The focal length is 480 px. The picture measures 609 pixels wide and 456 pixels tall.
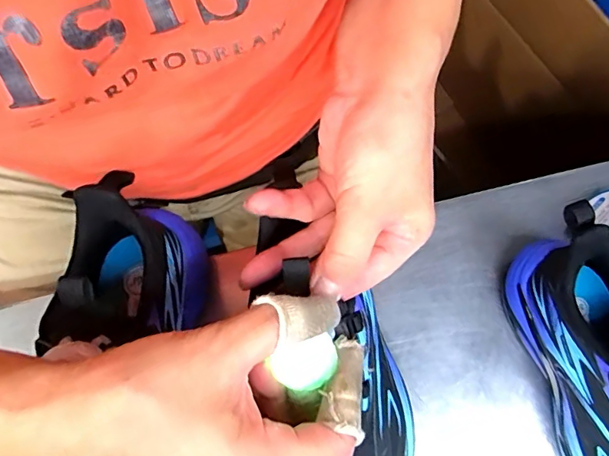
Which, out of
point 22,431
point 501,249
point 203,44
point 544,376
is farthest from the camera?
point 501,249

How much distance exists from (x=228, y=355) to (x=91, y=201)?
0.132 meters

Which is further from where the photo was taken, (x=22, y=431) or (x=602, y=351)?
(x=602, y=351)

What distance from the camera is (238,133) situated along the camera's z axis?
1.078 ft

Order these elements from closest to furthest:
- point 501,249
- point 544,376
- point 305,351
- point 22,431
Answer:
point 22,431, point 305,351, point 544,376, point 501,249

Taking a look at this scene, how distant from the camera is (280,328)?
199 mm

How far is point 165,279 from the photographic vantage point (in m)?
0.289

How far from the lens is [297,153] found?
367 mm

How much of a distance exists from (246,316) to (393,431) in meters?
0.138

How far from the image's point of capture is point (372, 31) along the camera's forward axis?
0.222 meters

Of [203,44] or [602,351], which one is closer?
[203,44]

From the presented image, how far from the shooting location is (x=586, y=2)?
64.0cm

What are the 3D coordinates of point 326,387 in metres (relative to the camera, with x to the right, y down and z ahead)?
(0.011, 0.073, 0.218)

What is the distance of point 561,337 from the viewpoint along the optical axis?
0.858 feet

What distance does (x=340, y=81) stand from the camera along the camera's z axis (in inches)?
9.17

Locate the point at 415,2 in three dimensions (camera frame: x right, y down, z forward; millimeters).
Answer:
(51, -103, 217)

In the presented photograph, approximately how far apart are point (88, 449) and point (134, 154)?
0.558 feet

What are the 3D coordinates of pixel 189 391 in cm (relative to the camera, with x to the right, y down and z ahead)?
(-4.2, 6.0, 18.2)

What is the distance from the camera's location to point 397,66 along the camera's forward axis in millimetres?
211

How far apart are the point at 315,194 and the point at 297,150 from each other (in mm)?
120

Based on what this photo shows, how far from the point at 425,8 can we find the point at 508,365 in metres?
0.232

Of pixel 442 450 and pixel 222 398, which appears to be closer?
pixel 222 398

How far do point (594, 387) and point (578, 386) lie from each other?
1.0 cm
